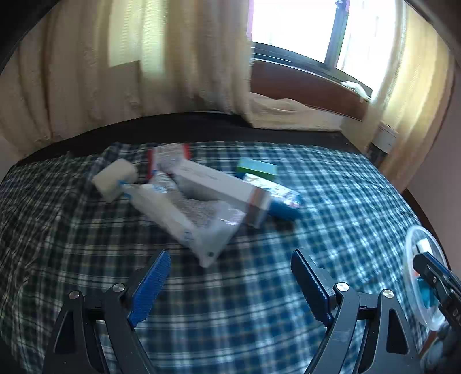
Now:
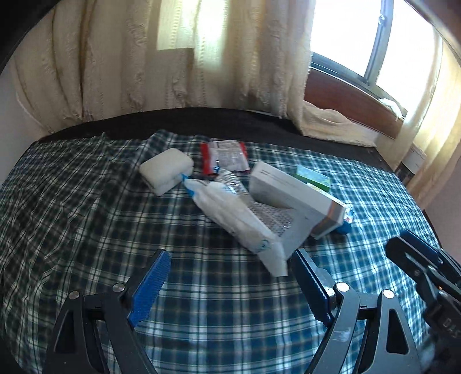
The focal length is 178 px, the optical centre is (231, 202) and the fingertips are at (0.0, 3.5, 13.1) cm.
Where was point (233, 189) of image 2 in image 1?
[163, 188]
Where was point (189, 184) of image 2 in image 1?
[126, 189]
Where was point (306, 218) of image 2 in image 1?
[230, 208]
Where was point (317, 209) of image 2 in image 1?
[238, 197]
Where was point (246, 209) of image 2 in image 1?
[170, 206]
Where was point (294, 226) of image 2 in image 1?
[217, 217]
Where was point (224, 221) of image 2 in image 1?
[155, 219]
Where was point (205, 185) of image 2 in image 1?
[137, 187]
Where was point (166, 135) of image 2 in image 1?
[120, 146]
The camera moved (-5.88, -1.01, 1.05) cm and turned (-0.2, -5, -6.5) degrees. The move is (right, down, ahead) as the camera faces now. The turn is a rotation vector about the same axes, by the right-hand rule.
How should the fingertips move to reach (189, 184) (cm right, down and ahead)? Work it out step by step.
In image 1: (126, 189)
Lens distortion: too large to triangulate
Depth by eye ≈ 17.6 cm
Right of the camera = (x - centre x) · depth / focal length = (189 - 231) · 17.6 / 178 = -4.2 cm
Down from the camera = (y - centre y) · depth / focal length = (184 - 202) · 17.6 / 178 = -1.8 cm
Offset = (right, down, depth) - fingertips = (-4.2, -1.8, 17.6) - (0.0, 3.5, 13.1) = (-4.2, -5.3, 4.5) cm
Is that point where the fingertips would close? no
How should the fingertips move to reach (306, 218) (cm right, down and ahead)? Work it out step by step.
In image 1: (230, 208)
Lens distortion: too large to triangulate
Depth by eye ≈ 16.6 cm
Right of the camera ≈ 7.5 cm
Down from the camera ≈ 1.6 cm
Offset = (right, down, depth) - fingertips = (7.5, 1.6, 16.6) - (0.0, 3.5, 13.1) = (7.5, -1.9, 3.5) cm
Is that point where the fingertips would close? no
